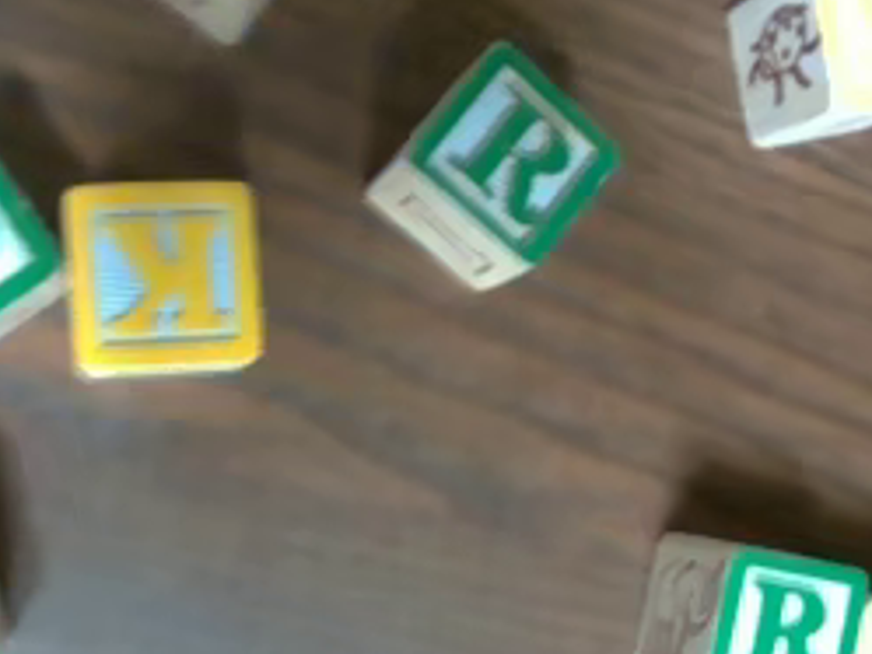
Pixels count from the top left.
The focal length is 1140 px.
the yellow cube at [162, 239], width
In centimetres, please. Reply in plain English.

A gripper closing on the yellow cube at [162, 239] needs an opening of about 3.1 cm.

